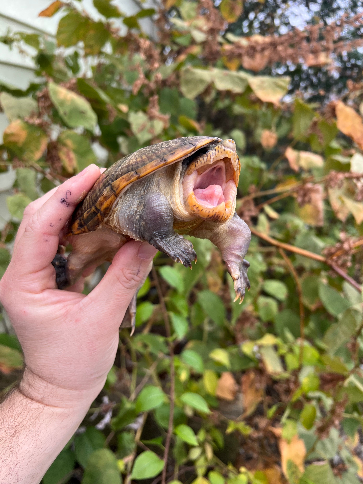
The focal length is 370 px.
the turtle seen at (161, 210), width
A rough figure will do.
10 centimeters
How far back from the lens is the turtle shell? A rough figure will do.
19 centimeters
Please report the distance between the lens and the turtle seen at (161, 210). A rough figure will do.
19 centimeters
